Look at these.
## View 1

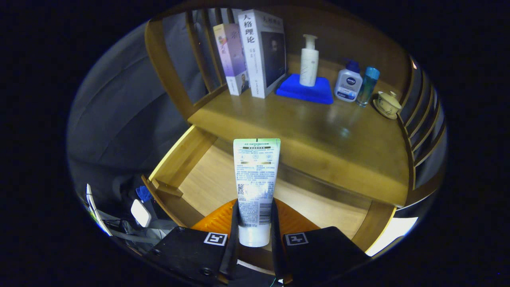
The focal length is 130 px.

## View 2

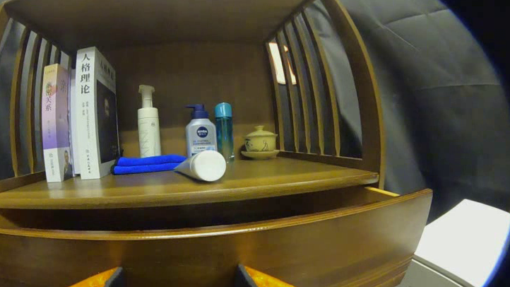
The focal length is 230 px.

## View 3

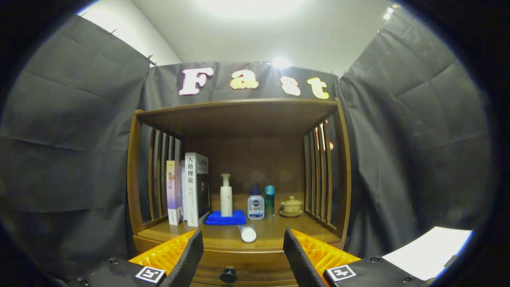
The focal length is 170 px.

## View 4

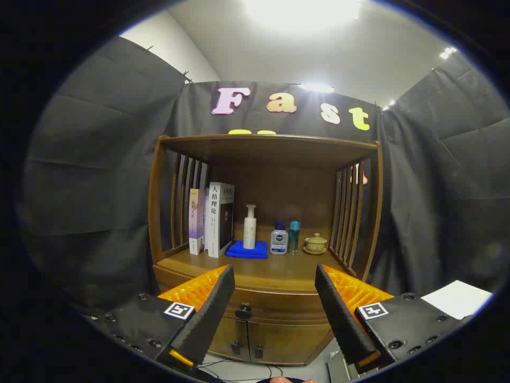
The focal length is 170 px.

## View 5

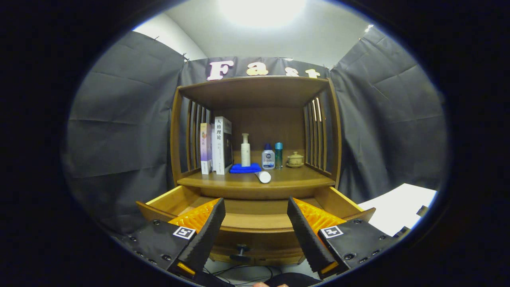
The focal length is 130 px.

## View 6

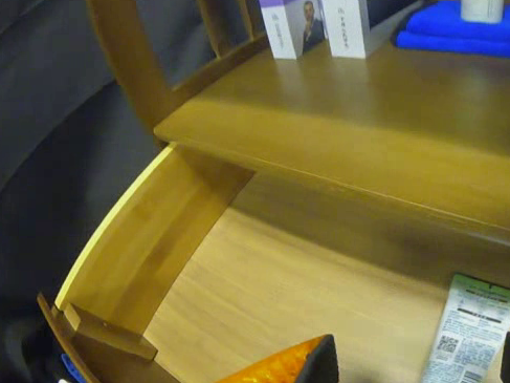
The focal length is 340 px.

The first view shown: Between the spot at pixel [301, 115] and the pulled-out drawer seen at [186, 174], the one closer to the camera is the spot at pixel [301, 115].
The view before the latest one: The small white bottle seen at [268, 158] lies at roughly 0.597 metres from the camera.
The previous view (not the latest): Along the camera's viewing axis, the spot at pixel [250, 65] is 1.072 metres out.
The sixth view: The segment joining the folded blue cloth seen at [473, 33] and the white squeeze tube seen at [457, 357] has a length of 0.290 metres.
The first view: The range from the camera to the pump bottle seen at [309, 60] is 0.219 metres.
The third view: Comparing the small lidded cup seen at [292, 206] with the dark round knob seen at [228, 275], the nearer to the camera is the dark round knob.
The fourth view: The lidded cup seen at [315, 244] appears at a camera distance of 0.554 metres.
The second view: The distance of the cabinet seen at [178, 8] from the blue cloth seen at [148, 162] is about 0.365 metres.
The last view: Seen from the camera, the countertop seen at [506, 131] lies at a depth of 0.149 metres.
